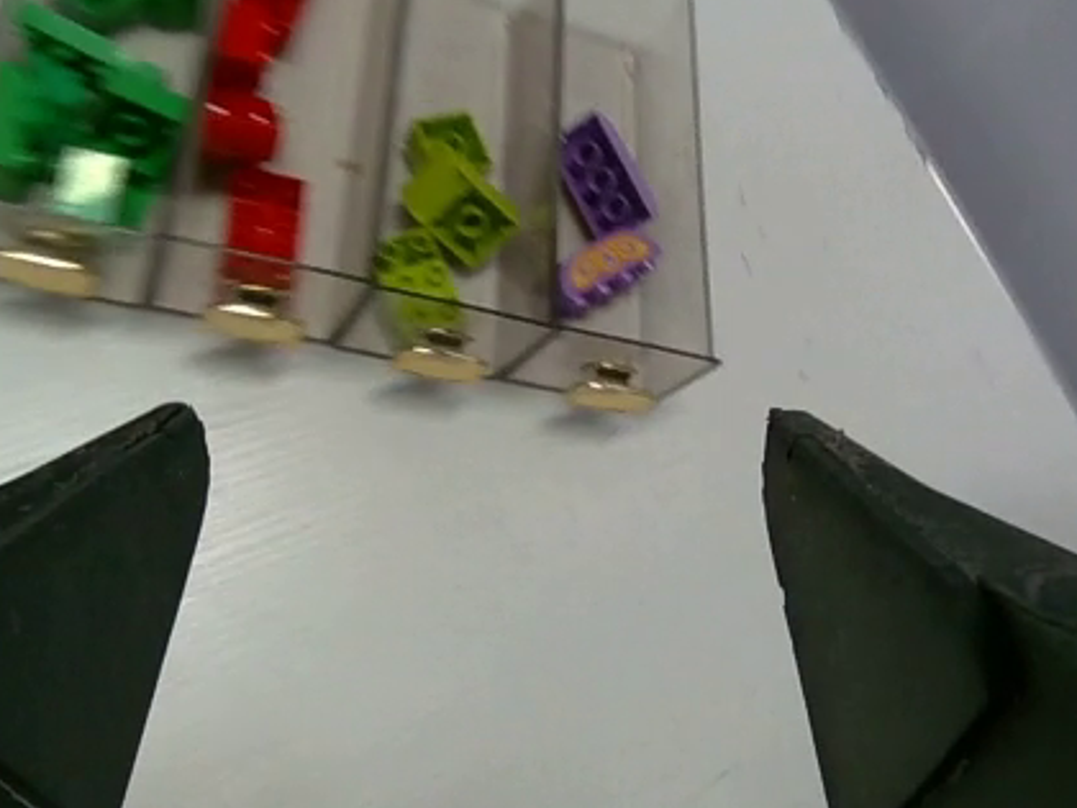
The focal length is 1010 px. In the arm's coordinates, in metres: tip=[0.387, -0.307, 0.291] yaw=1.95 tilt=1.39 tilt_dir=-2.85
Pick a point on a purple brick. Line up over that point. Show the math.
Purple brick: at (601, 178)
Spot straight below the gripper: (193, 673)
Error right in the image ≈ 0.162 m
Error up in the image ≈ 0.250 m
Image right, in the arm's axes = (cos(yaw), sin(yaw)) = (cos(1.95), sin(1.95)) = (-0.370, 0.929)
Image up, in the arm's axes = (-sin(yaw), cos(yaw)) = (-0.929, -0.370)
Move = error right * image right + error up * image up = 0.162 * (-0.370, 0.929) + 0.250 * (-0.929, -0.370) = (-0.292, 0.058) m
Target = tip + move = (0.387, -0.307) + (-0.292, 0.058) = (0.095, -0.249) m
Distance to move = sqrt((-0.292)^2 + 0.058^2) = 0.298 m
Already lined up (within 0.02 m)? 0.298 >= 0.02, so no
